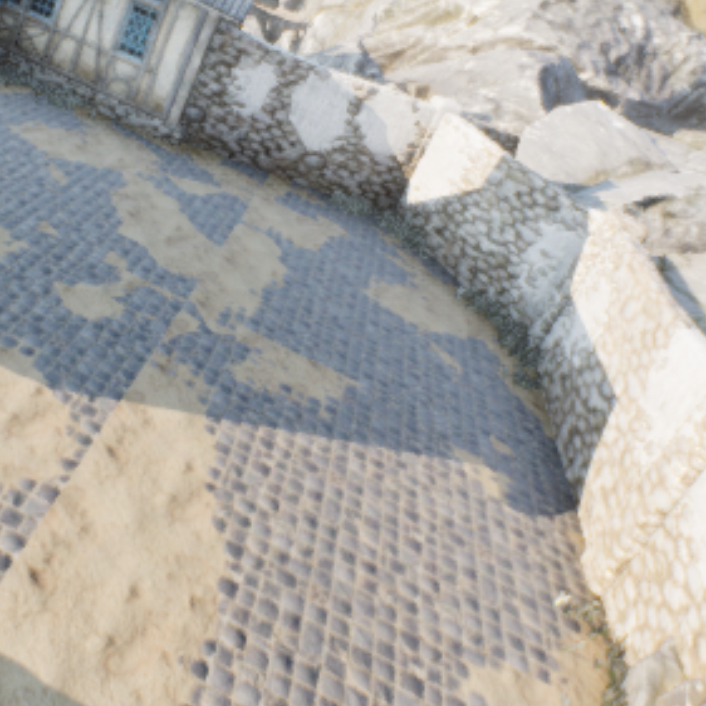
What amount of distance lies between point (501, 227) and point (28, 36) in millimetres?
11999

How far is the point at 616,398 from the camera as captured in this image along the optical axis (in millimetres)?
13327

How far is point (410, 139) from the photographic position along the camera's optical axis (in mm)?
20025

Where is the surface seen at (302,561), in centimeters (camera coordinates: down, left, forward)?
(219, 64, 935)

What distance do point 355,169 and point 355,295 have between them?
18.1 feet

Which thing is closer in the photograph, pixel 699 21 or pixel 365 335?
pixel 365 335

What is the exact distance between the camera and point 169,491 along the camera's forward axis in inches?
360

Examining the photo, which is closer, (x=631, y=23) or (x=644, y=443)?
(x=644, y=443)

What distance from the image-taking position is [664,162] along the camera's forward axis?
71.0 feet

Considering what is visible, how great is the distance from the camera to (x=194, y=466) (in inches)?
381

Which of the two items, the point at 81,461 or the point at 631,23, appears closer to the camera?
the point at 81,461

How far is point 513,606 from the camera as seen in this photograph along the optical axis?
10.6 m

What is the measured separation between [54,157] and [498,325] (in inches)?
385

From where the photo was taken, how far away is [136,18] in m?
17.3

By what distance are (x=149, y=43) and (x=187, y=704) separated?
48.8 ft

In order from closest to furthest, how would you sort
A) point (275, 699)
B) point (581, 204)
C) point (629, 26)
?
point (275, 699), point (581, 204), point (629, 26)

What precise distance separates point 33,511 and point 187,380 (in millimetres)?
3407

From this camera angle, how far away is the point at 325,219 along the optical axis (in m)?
18.8

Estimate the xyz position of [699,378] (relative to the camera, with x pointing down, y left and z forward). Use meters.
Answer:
(0.17, -4.20, 11.43)

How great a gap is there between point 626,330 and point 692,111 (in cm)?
2243

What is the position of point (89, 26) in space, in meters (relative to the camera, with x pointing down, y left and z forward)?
(-7.77, 6.24, 17.43)

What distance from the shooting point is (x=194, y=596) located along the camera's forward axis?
26.9ft

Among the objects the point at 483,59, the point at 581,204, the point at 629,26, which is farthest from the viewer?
the point at 629,26
